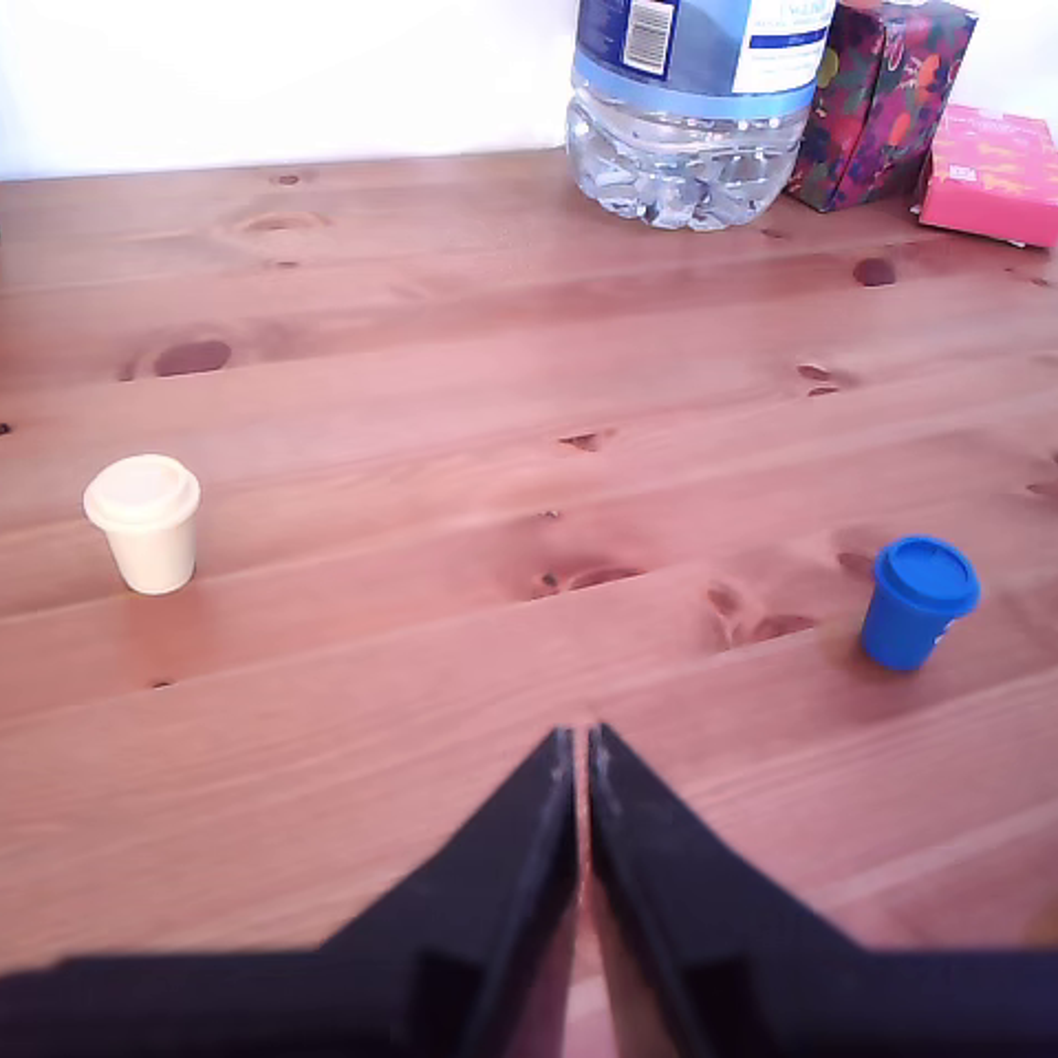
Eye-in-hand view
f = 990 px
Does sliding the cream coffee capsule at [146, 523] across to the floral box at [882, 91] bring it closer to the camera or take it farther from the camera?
Farther
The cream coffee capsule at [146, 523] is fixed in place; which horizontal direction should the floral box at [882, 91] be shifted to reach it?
Left
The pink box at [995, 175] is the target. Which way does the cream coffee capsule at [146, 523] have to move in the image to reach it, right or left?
Right
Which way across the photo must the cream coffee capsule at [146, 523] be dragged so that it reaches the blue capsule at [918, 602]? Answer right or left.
Right
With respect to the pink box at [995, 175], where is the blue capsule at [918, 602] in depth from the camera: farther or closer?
Closer
